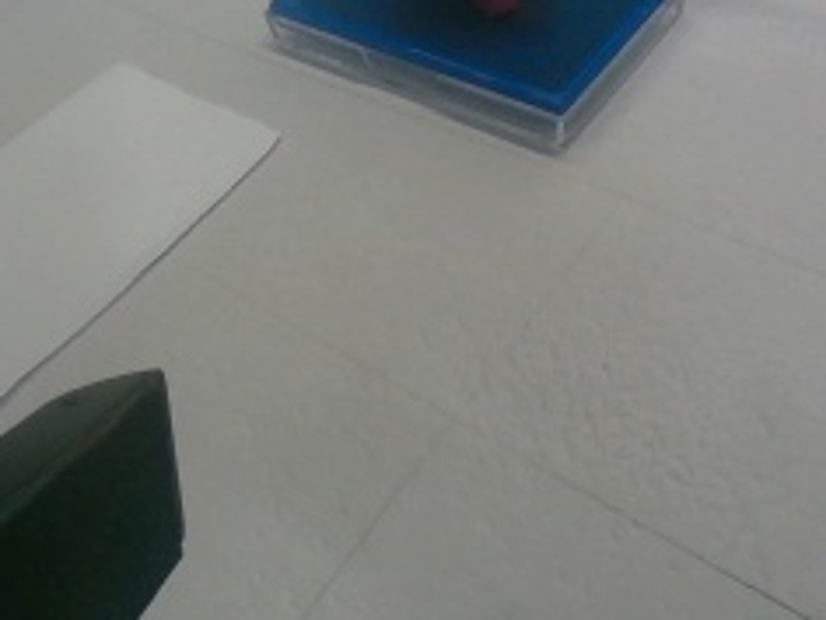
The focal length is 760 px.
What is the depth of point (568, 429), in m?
0.198
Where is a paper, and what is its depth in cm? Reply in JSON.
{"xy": [40, 246], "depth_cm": 25.8}
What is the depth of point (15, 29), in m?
0.335
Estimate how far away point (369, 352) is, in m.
0.218
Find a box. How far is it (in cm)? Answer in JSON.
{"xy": [442, 26], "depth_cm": 27.4}
